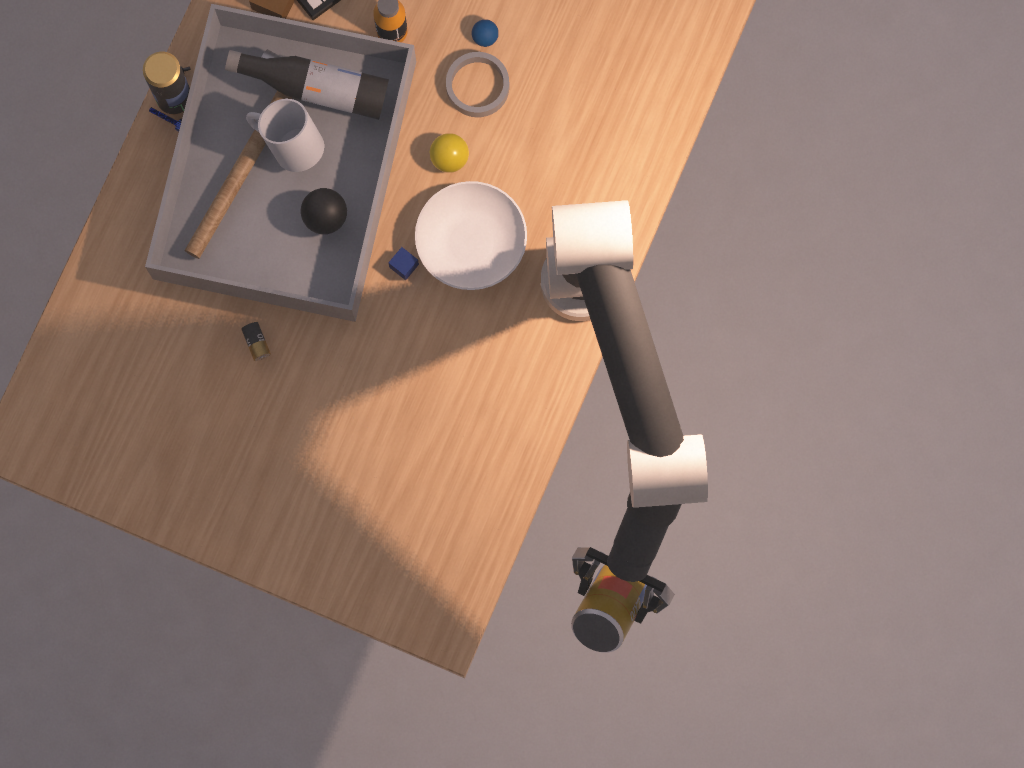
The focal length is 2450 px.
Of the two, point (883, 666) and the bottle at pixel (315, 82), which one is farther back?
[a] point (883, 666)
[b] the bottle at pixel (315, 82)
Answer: a
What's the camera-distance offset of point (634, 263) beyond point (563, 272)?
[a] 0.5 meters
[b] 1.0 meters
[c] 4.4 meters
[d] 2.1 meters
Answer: a
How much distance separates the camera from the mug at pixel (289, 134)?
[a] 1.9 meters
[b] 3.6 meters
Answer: b
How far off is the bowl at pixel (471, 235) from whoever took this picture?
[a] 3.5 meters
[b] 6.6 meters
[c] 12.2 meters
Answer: a
